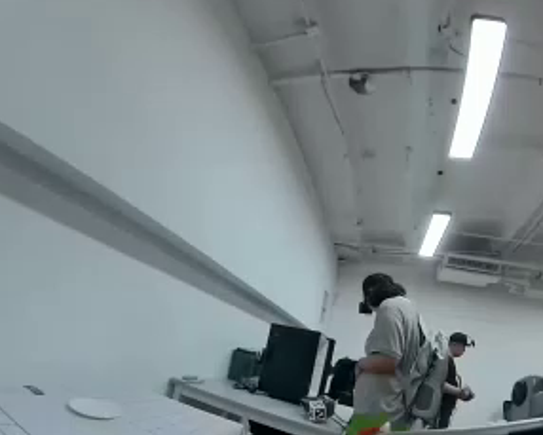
### is the camera less than 7 m away from the surface at (443, 187)
A) Yes
B) No
A

### is the camera less than 7 m away from the surface at (431, 215)
A) Yes
B) No
A

### is the camera less than 1.6 m away from the surface at (69, 295)
A) No
B) Yes
B

### is the camera less than 9 m away from the surface at (378, 253)
A) No
B) Yes
B

### is the camera less than 5.1 m away from the surface at (479, 211)
A) Yes
B) No
A

### is the camera less than 2 m away from the surface at (325, 434)
A) Yes
B) No
A

### how far apart the surface at (378, 253) and the surface at (325, 434)
A) 3.32 m
B) 6.43 m
A

